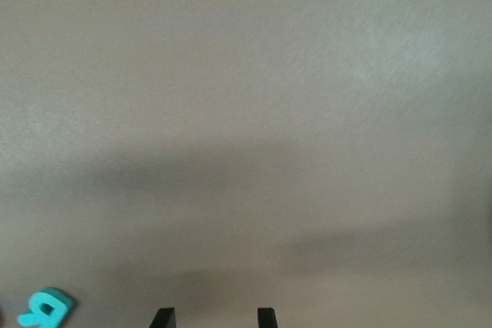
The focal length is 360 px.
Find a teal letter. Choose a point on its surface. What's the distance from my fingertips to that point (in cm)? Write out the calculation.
Where the fingertips would meet: at (216, 324), depth: about 16.4 cm
Teal letter: at (50, 306), depth: about 25.4 cm
Forward = object depth - fingertip depth = 25.4 - 16.4 = 9.0 cm
Right of the fingertips: about -12.5 cm
Down from the fingertips: about 2.0 cm
Total distance = sqrt(forward^2 + right^2 + down^2) = sqrt(9.0^2 + (-12.5)^2 + 2.0^2) = 15.5 cm
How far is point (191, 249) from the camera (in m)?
0.238
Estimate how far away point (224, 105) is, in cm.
21.7
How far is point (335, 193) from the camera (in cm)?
22.4
